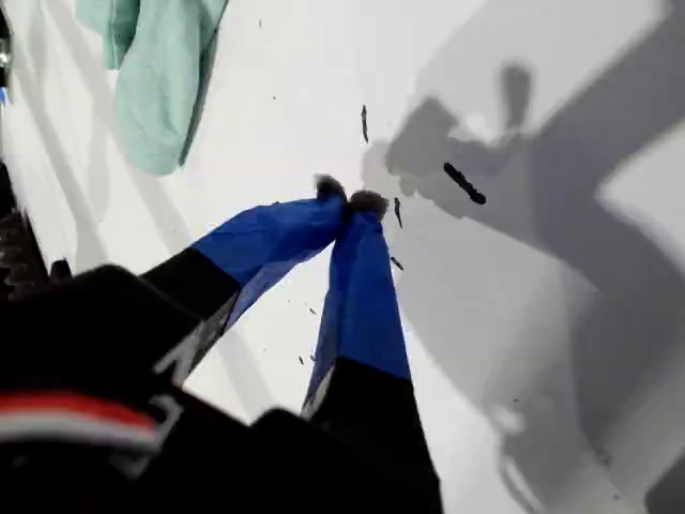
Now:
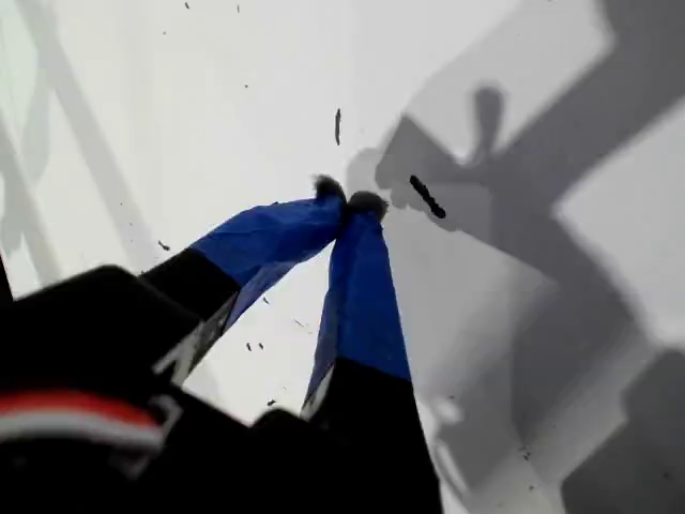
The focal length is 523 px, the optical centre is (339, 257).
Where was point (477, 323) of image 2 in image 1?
[531, 317]
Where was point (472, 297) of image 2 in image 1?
[522, 287]
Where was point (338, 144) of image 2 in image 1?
[367, 140]
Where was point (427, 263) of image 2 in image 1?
[470, 256]
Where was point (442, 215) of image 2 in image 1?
[482, 201]
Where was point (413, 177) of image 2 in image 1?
[447, 164]
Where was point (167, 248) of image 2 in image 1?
hidden
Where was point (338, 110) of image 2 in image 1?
[364, 107]
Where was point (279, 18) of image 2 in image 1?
[299, 23]
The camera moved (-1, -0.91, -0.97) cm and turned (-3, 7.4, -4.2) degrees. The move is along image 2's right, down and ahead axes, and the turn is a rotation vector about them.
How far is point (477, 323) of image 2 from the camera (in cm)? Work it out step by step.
Same point in image 1: (531, 317)
Lens distortion: small
Corrected for the turn = (531, 317) rotated by (3, -7.4, 4.2) degrees = (453, 299)
Disparity in x = 453 − 477 = -24 px
Pixels from centre = 453 − 339 = 114 px
Depth = (focal length × move right − pixels from centre × move ahead) ÷ disparity = (523 × (-1) − 114 × (-0.97)) ÷ (-24) = (-523 − (-110.58)) ÷ (-24) = -412.42 ÷ (-24) = 17.2 cm
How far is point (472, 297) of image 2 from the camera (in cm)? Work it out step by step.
Same point in image 1: (522, 287)
Lens distortion: small
Corrected for the turn = (522, 287) rotated by (3, -7.4, 4.2) degrees = (447, 269)
Disparity in y = 269 − 297 = -28 px
Pixels from centre = 269 − 257 = 12 px
Depth = (focal length × move down − pixels from centre × move ahead) ÷ disparity = (523 × (-0.91) − 12 × (-0.97)) ÷ (-28) = (-475.93 − (-11.64)) ÷ (-28) = -464.29 ÷ (-28) = 16.6 cm
